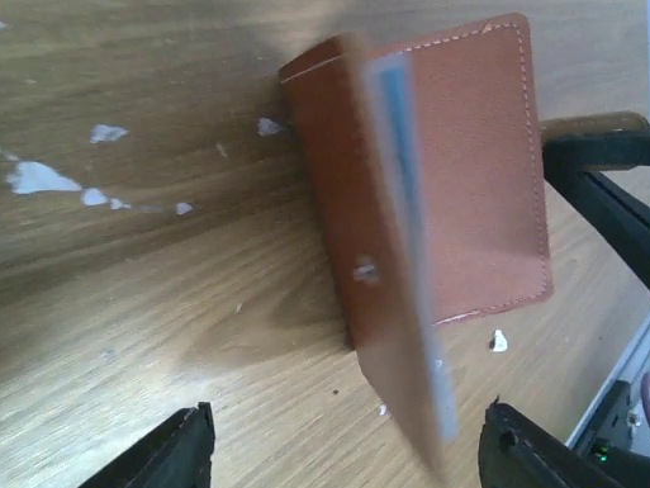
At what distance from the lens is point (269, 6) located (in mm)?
156

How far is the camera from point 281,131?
161 mm

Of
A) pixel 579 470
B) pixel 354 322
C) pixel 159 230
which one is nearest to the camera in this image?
pixel 579 470

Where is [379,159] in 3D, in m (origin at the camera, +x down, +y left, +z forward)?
(-0.021, -0.013, 0.122)

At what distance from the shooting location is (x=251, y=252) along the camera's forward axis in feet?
0.506

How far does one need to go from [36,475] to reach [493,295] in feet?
0.485

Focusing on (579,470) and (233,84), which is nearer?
(579,470)

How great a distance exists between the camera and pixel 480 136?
163mm

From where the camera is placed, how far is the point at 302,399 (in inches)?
6.72

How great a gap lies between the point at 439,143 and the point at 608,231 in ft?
0.243

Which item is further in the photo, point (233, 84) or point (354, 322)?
point (354, 322)

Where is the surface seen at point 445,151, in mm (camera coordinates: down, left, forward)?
(-30, -40, 163)

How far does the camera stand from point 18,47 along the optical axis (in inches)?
4.35

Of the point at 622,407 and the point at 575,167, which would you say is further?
the point at 622,407

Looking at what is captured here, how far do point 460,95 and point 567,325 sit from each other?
0.795ft

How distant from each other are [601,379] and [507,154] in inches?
12.53

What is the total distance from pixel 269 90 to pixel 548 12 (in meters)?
0.223

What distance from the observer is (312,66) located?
135 millimetres

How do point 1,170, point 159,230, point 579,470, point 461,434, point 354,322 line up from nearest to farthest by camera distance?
point 579,470
point 1,170
point 159,230
point 354,322
point 461,434

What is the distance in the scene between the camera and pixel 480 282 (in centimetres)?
17.7

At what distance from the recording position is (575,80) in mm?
329

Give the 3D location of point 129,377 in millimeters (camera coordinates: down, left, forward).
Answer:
(35, 51, 129)

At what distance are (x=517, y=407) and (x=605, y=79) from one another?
254mm
